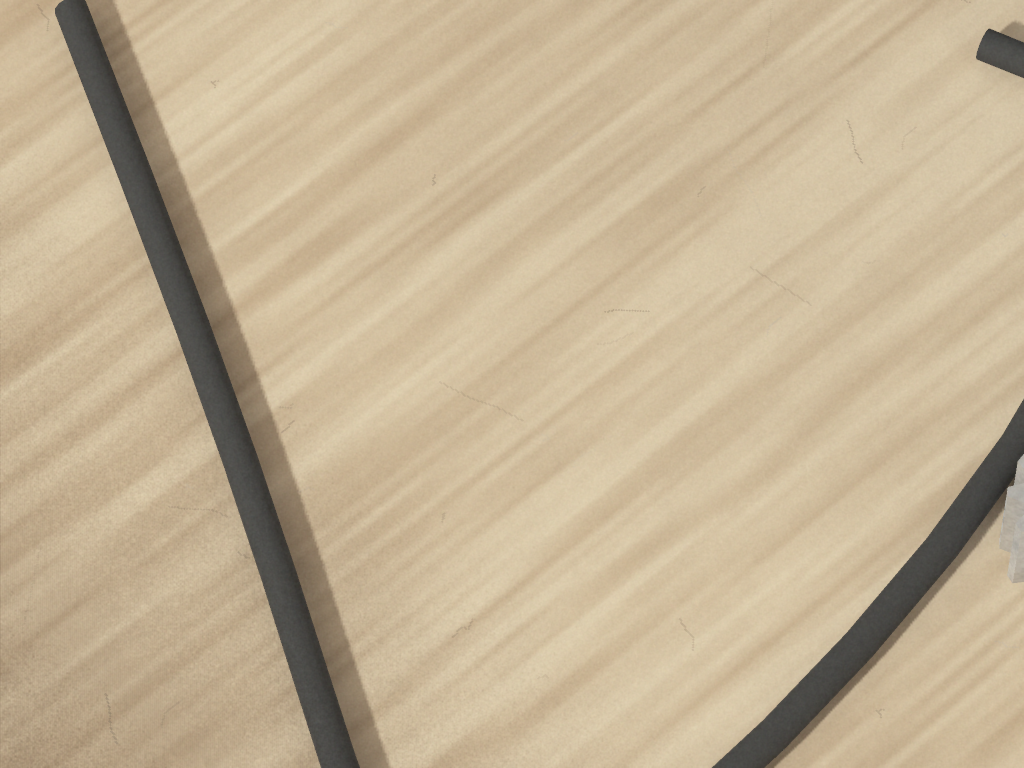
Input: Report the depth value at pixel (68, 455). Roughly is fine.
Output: The depth is 35 in.
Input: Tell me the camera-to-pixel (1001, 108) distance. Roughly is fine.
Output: It's about 36 in away.
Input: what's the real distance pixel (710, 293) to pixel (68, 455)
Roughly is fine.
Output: They're about 5 in apart.
